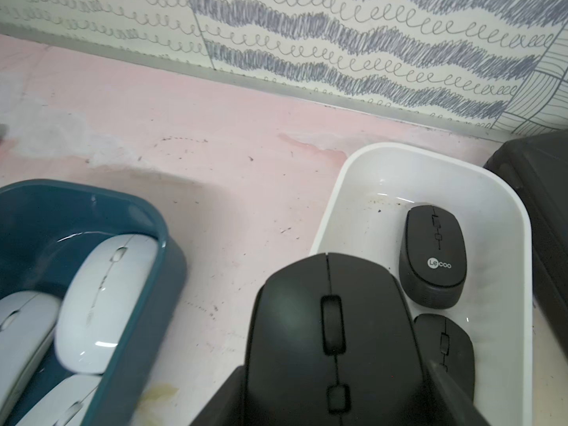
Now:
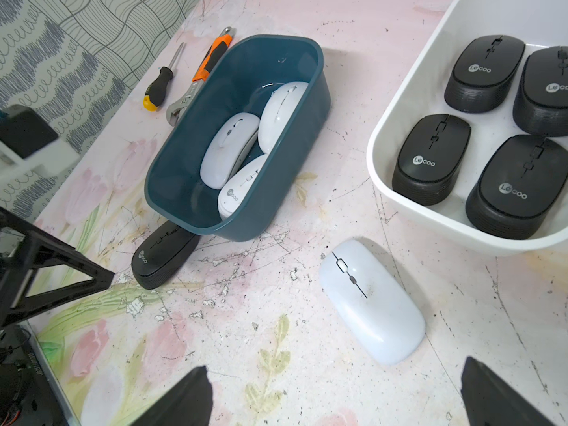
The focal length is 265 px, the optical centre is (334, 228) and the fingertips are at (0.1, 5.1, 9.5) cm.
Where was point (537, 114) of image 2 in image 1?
[427, 291]
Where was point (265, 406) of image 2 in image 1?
out of view
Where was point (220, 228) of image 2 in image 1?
out of view
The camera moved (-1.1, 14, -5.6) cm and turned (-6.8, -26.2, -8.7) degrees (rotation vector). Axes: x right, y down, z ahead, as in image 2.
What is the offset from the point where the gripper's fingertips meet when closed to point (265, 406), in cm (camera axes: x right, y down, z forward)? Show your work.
In image 1: out of view, so can't triangulate
Depth ≈ 25.1 cm
Right of the camera ≈ -6.5 cm
Down from the camera ≈ 15.7 cm
Offset = (right, down, depth) - fingertips = (-6.5, 15.7, 25.1) - (0.1, 5.1, 9.5) = (-6.6, 10.6, 15.6) cm
Would the fingertips close on that exact spot? no
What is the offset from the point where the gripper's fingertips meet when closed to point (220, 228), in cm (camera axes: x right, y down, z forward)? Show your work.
In image 1: out of view, so can't triangulate
Depth ≈ 25.6 cm
Right of the camera = (x - centre x) · depth / focal length = (220 - 334) · 25.6 / 265 = -11.0 cm
Down from the camera = (y - centre y) · depth / focal length = (228 - 228) · 25.6 / 265 = 0.0 cm
Offset = (right, down, depth) - fingertips = (-11.0, 0.0, 25.6) - (0.1, 5.1, 9.5) = (-11.1, -5.1, 16.1) cm
Would the fingertips close on that exact spot? no
